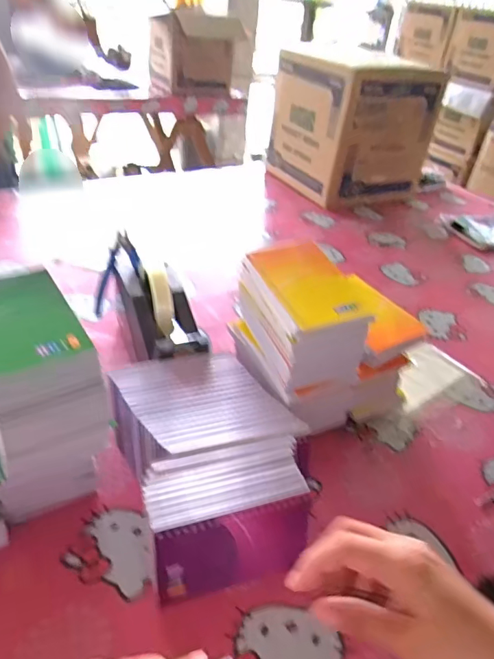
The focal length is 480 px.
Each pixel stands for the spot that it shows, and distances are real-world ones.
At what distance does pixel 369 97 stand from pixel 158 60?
4.161 feet

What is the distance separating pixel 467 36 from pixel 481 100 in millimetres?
269

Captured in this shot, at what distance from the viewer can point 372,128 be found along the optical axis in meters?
1.054

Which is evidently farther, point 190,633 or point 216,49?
point 216,49

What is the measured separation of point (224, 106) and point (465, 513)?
1.998 meters

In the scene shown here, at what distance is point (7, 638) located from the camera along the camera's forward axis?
1.177 feet

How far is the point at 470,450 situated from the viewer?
554 mm

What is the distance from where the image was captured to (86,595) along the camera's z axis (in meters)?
0.391

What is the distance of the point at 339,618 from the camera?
280 millimetres

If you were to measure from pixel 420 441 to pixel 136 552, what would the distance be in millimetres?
337

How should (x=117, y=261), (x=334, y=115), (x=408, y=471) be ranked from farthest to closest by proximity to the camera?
(x=334, y=115) > (x=117, y=261) > (x=408, y=471)

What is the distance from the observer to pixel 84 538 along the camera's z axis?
0.425 metres

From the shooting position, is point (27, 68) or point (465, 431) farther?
point (27, 68)

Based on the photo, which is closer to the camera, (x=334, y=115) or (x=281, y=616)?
(x=281, y=616)

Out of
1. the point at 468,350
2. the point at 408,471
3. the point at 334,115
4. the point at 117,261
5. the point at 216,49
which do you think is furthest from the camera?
the point at 216,49

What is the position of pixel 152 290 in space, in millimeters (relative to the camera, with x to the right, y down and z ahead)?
(-108, -45, 557)

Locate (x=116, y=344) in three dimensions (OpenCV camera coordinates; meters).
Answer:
(-0.174, 0.020, 0.644)

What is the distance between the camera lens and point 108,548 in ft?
1.382

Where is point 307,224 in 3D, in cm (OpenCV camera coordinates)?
(13.0, -22.6, 104.1)

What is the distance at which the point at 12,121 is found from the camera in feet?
4.599

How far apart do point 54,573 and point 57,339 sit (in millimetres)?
198

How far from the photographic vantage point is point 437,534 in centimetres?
46.7

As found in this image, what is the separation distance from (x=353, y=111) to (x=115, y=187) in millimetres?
997
